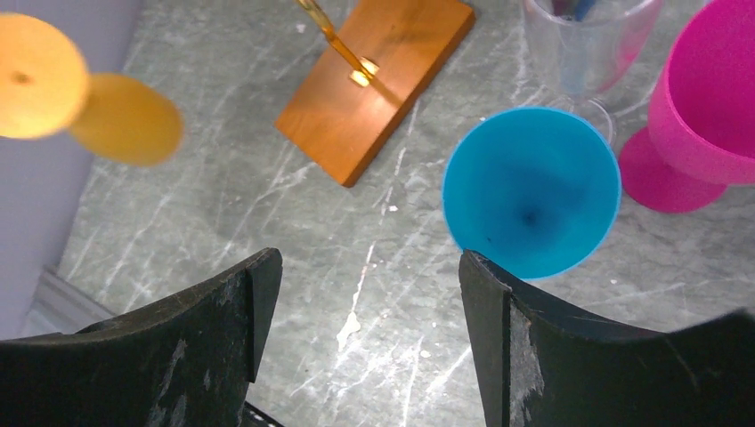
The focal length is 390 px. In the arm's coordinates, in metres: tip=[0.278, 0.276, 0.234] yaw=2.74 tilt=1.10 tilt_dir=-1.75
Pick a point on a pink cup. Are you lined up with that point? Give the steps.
Pink cup: pixel (687, 156)
Where the gripper would land, going straight down: (476, 274)
Offset right in the picture ≈ 0.128 m
Offset up in the picture ≈ 0.050 m
Picture right, in the arm's axes = (cos(yaw), sin(yaw)) = (cos(2.74), sin(2.74)) = (-0.920, 0.391)
Picture up, in the arm's axes = (-sin(yaw), cos(yaw)) = (-0.391, -0.920)
Move = offset right × picture right + offset up × picture up = 0.128 × (-0.920, 0.391) + 0.050 × (-0.391, -0.920) = (-0.137, 0.004) m
New position = tip + move = (0.278, 0.276) + (-0.137, 0.004) = (0.141, 0.280) m
Length of the move = √((-0.137)² + 0.004²) = 0.137 m
Lined up (within 0.02 m)? 0.137 ≥ 0.02, so no
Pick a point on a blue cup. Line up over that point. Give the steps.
Blue cup: pixel (531, 191)
Where the gripper would land, going straight down: (476, 274)
Offset right in the picture ≈ 0.055 m
Offset up in the picture ≈ 0.053 m
Picture right, in the arm's axes = (cos(yaw), sin(yaw)) = (cos(2.74), sin(2.74)) = (-0.920, 0.391)
Picture up, in the arm's axes = (-sin(yaw), cos(yaw)) = (-0.391, -0.920)
Move = offset right × picture right + offset up × picture up = 0.055 × (-0.920, 0.391) + 0.053 × (-0.391, -0.920) = (-0.071, -0.027) m
New position = tip + move = (0.278, 0.276) + (-0.071, -0.027) = (0.207, 0.249) m
Length of the move = √((-0.071)² + (-0.027)²) = 0.076 m
Already lined up (within 0.02 m)? 0.076 ≥ 0.02, so no
